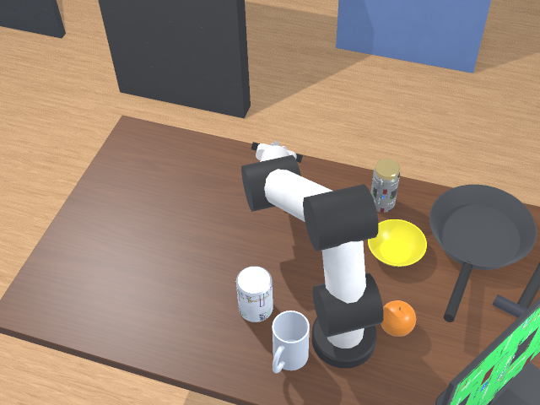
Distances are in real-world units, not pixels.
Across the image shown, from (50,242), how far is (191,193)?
352 millimetres

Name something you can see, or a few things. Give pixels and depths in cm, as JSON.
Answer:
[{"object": "jar", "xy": [385, 185], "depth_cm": 165.6}, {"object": "bowl", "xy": [398, 243], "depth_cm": 167.2}]

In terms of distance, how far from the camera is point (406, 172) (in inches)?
116.69

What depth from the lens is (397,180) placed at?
166.2cm

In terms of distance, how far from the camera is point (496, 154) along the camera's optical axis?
9.898ft

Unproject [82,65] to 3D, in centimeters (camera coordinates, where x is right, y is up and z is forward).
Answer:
(-89.1, 65.1, 345.1)

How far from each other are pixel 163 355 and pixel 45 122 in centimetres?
197.7

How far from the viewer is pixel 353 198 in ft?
4.210

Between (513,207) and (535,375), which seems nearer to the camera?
(535,375)

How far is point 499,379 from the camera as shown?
122.7 centimetres

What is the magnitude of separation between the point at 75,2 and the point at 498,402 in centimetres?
312.4

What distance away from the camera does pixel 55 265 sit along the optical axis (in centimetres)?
165.8

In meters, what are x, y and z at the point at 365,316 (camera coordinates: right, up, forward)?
(0.181, -0.216, 1.371)

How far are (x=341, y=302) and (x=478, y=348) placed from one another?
0.347 m

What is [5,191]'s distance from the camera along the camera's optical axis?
2.946m

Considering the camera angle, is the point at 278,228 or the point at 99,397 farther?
the point at 99,397

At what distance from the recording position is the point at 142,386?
2380 mm

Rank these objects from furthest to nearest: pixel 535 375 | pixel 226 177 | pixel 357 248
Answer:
pixel 226 177
pixel 535 375
pixel 357 248
